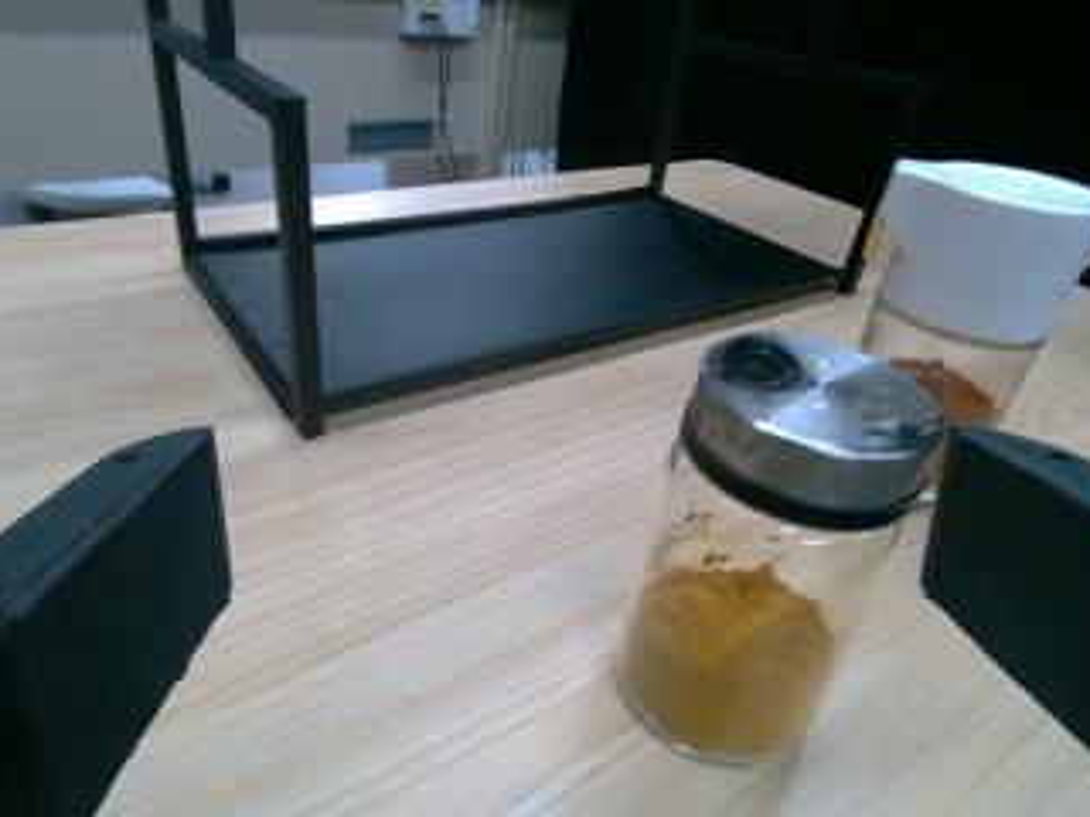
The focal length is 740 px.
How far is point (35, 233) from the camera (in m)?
0.53
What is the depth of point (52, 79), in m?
1.39
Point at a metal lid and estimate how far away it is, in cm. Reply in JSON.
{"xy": [812, 423], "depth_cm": 17.6}
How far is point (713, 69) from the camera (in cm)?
125.5
